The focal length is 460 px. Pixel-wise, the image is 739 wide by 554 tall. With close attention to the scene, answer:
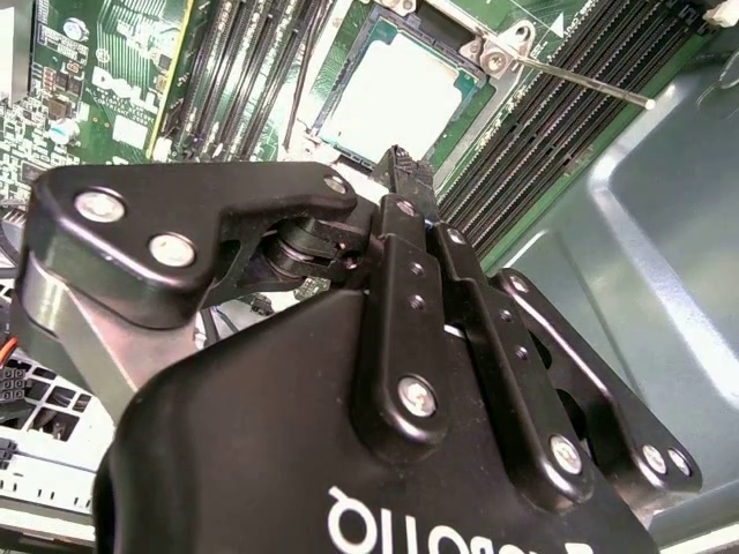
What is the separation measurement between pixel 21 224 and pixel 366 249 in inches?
9.12

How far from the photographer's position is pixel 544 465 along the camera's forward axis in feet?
0.228

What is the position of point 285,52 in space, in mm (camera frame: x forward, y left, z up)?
(176, 31, 86)

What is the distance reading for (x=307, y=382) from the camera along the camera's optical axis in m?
0.070

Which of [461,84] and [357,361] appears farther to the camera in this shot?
[461,84]

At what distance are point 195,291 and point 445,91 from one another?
0.142 m

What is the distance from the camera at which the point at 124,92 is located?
0.188 metres

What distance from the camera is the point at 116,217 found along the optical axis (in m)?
0.073

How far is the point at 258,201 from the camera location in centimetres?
9.7

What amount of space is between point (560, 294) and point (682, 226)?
0.171 ft

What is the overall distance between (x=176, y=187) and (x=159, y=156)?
0.369 ft

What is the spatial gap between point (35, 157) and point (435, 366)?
22.2cm

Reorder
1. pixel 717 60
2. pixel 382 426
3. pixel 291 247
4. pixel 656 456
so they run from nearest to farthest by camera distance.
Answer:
pixel 382 426
pixel 656 456
pixel 291 247
pixel 717 60

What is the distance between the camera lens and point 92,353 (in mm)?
71

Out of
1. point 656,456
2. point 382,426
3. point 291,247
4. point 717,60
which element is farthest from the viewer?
point 717,60

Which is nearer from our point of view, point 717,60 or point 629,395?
point 629,395

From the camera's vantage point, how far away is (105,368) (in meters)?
0.070

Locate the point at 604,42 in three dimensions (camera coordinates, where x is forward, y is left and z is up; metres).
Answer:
(0.171, -0.090, 0.088)

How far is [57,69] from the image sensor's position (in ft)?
0.599

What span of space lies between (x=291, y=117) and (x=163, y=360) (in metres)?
0.142

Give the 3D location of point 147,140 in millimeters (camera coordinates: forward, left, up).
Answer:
(202, 98, 60)

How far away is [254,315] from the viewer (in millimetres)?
290

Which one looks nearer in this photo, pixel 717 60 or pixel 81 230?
pixel 81 230
